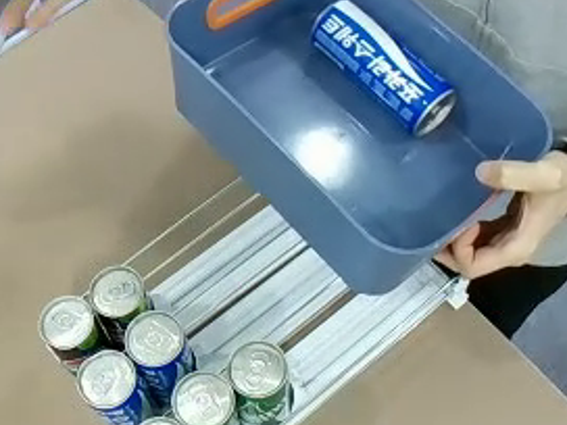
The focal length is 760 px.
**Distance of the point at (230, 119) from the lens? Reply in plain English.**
It's about 56 centimetres away.

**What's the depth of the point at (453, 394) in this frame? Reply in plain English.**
The point at (453, 394) sits about 74 centimetres away.

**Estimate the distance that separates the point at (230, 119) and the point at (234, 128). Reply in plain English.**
Roughly 1 centimetre.

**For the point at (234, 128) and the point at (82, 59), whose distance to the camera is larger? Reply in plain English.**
The point at (82, 59) is deeper.

